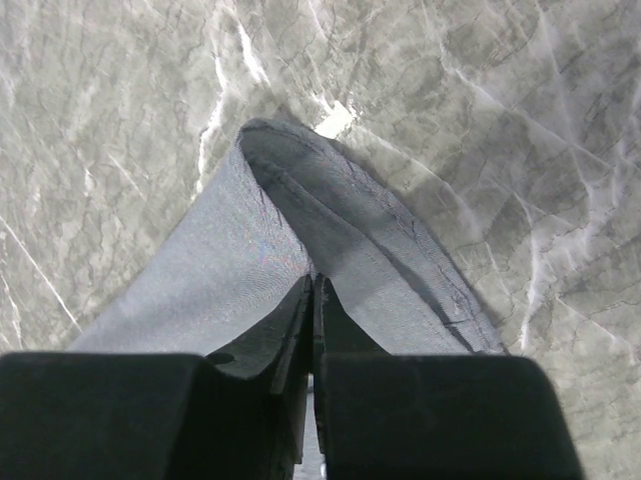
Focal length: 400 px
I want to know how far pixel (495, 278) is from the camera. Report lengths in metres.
The camera is 0.156 metres from pixel (495, 278).
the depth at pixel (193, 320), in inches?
Approximately 8.8 inches.
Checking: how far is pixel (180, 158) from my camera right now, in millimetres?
Looks like 184 millimetres.
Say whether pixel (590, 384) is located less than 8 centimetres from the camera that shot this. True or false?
false
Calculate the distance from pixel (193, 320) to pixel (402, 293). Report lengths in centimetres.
Around 12.3 centimetres.
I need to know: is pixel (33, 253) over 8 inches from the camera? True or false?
true
